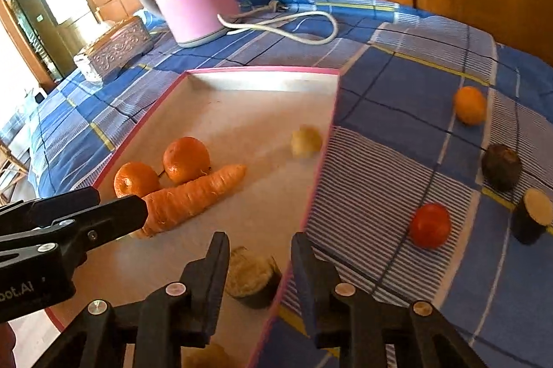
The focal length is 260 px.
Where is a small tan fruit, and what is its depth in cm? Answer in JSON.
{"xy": [305, 140], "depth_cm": 20.7}
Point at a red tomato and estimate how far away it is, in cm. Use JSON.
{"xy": [431, 225], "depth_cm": 13.5}
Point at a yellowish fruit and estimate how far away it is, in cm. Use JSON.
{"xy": [206, 363], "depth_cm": 11.3}
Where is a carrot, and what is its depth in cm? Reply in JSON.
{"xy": [193, 198], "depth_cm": 18.5}
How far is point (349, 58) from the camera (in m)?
0.292
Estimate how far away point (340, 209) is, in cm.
17.9
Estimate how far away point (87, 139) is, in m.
0.346
